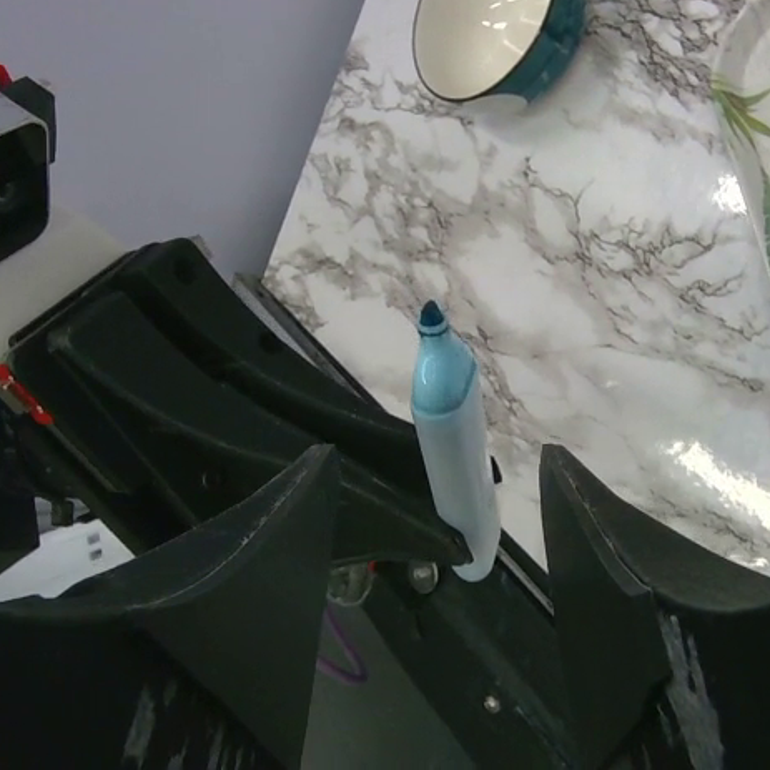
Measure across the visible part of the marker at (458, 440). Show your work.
Physical size ~ 1.7 cm
Edge pixels: (420, 446), (485, 436)
Apparent size = sqrt((485 - 420)**2 + (446 - 436)**2) = 66 px
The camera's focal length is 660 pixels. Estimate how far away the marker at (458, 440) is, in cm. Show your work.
Distance from the camera = focal length * physical size / apparent size = 660 * 1.7 / 66 = 17.0 cm
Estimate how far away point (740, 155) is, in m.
0.34
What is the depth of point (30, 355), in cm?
16.1
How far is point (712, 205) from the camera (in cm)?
35.8
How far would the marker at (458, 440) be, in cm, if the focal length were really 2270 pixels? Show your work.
Distance from the camera = focal length * physical size / apparent size = 2270 * 1.7 / 66 = 58.5 cm
